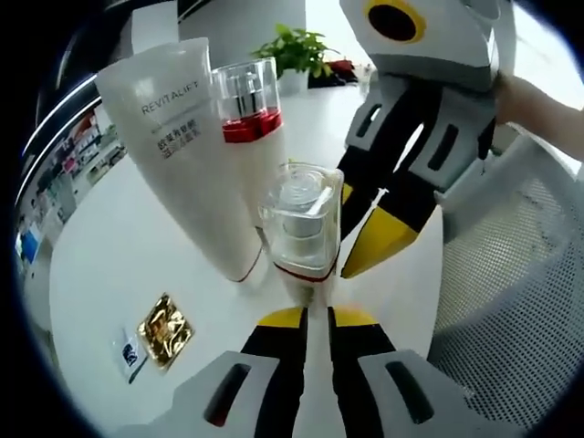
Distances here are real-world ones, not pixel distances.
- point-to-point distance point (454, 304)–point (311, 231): 17cm
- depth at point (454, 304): 14cm
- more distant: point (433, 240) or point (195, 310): Point (433, 240)
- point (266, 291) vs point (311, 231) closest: Point (311, 231)
